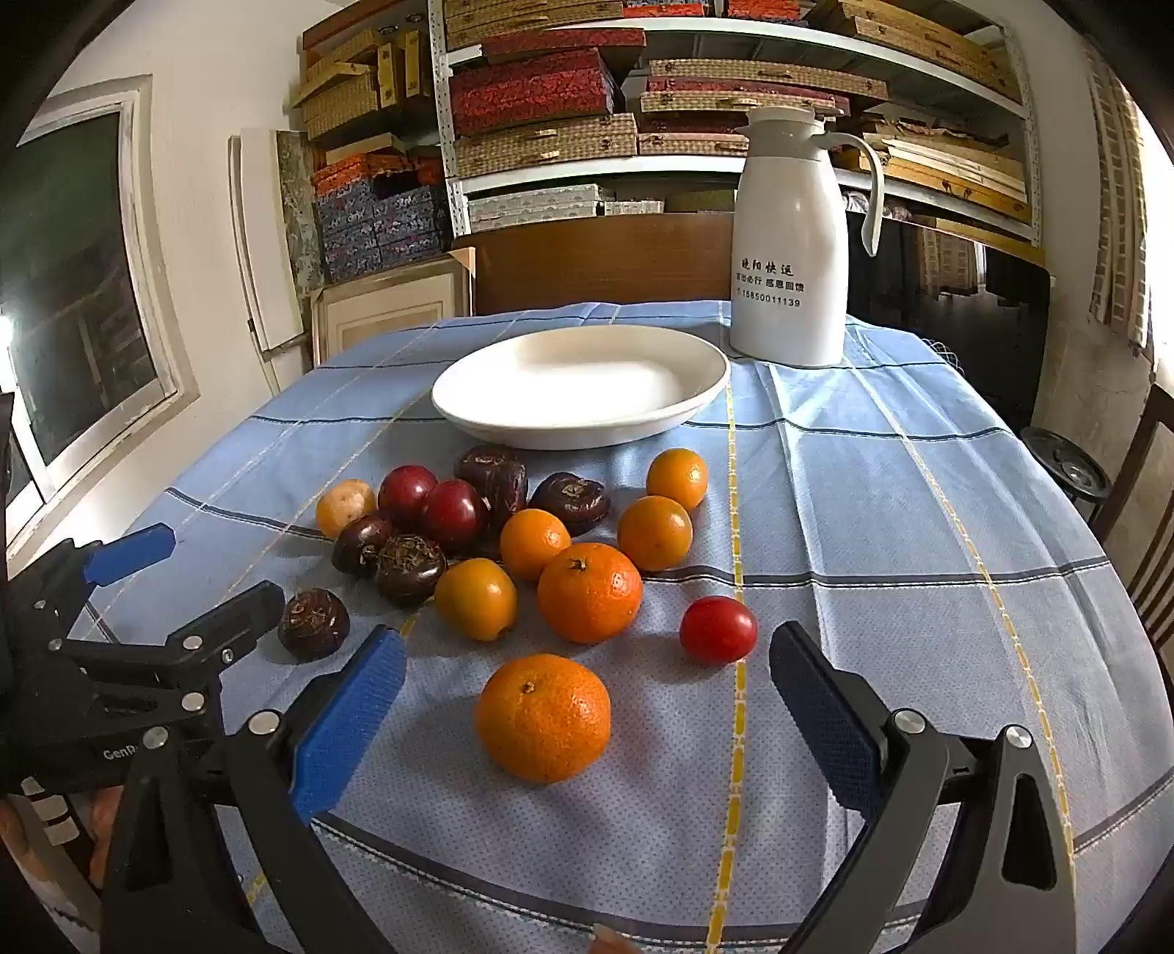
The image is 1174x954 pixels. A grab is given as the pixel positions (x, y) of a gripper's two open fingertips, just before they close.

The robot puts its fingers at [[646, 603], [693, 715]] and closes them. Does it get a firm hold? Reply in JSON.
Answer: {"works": false, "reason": "slips"}

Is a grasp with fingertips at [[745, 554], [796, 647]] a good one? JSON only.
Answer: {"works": false, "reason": "misses"}

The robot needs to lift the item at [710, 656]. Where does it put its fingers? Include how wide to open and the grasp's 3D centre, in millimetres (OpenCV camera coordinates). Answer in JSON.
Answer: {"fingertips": [[718, 594], [718, 698]], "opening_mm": 55, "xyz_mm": [54, 60, 180]}

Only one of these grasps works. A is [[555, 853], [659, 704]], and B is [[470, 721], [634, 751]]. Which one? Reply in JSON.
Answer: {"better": "B", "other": "slips"}

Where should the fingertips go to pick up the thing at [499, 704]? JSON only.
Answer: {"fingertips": [[463, 761], [635, 701]]}

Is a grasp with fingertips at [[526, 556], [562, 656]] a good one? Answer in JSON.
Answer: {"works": false, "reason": "slips"}

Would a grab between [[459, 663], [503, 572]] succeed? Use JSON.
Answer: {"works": true}

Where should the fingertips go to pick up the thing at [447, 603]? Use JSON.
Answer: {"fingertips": [[428, 638], [520, 580]]}

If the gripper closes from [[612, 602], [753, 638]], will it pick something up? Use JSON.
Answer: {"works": false, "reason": "finger_hits_object"}

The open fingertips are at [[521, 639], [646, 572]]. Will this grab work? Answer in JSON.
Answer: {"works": true}

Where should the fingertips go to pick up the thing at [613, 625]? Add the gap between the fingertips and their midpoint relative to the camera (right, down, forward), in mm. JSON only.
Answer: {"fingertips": [[532, 587], [660, 628]], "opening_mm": 64, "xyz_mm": [1, 48, 198]}

